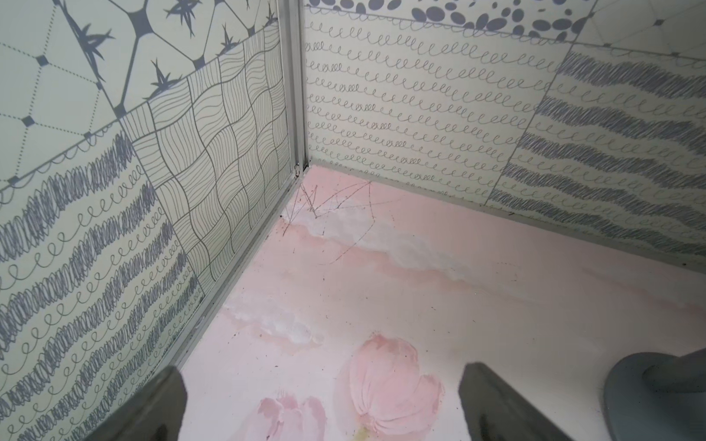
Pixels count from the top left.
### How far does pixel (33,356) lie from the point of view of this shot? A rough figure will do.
About 23 cm

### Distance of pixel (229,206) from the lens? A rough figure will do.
About 45 cm

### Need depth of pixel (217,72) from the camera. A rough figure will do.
About 35 cm

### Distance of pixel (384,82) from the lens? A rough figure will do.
About 49 cm

